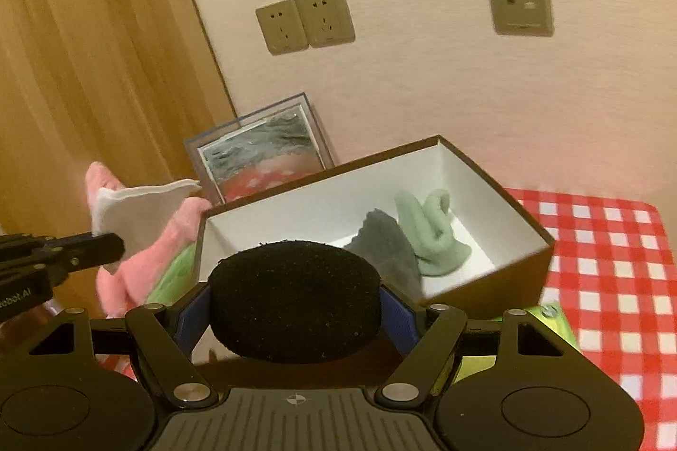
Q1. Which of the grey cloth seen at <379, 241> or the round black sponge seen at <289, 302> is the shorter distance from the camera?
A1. That's the round black sponge.

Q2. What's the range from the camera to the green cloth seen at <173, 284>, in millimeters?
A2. About 451 millimeters.

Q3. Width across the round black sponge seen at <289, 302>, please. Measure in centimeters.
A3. 6.3 centimeters, roughly.

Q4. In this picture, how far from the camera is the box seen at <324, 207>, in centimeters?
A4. 48.5 centimeters, roughly.

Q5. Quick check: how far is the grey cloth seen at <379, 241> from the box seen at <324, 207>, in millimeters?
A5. About 99 millimeters, straight-line.

